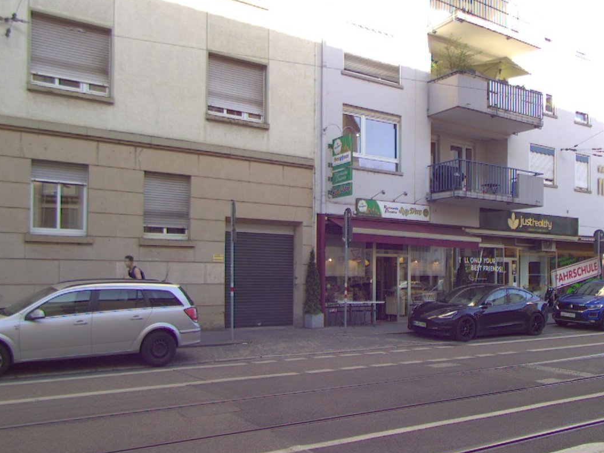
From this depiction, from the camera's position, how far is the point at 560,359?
942 centimetres

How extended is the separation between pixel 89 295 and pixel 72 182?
508cm

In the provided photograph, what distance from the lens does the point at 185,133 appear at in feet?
49.0

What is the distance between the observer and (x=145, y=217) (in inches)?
570

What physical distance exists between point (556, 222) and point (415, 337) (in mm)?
11778

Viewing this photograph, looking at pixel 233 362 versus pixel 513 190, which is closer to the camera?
pixel 233 362

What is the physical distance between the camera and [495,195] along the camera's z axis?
18777mm

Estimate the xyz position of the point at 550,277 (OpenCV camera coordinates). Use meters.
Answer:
(11.19, 2.20, 24.57)

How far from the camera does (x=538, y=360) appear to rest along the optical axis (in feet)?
30.5

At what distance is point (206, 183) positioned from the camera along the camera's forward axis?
15119 millimetres

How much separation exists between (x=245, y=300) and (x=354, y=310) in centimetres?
383

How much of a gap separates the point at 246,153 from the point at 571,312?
1130cm

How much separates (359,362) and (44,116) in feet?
29.7

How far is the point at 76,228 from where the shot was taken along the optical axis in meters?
13.7

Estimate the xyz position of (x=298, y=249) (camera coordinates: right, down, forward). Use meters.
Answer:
(-0.08, 0.64, 16.49)

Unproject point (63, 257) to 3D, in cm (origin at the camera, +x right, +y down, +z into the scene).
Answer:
(-547, 70, 1327)

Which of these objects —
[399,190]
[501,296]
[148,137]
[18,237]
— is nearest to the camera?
[18,237]

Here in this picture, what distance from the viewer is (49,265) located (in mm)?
13143

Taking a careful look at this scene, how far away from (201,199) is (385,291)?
25.7 feet

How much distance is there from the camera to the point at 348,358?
402 inches

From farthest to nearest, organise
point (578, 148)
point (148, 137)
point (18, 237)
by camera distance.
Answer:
point (578, 148) > point (148, 137) > point (18, 237)

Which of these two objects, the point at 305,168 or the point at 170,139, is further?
the point at 305,168

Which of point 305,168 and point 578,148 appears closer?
point 305,168
